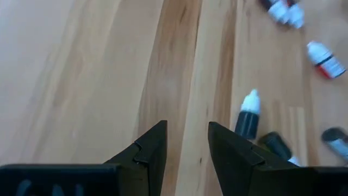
Prompt: Does the extended centerline of the gripper come within 1 in of the white cap located at [251, 102]? True or false?
Response: false

Prompt: Is the white cap located at [251, 102] beyond where the jaws end up after a 4 in advance along their pointing direction? True or false?
Response: false

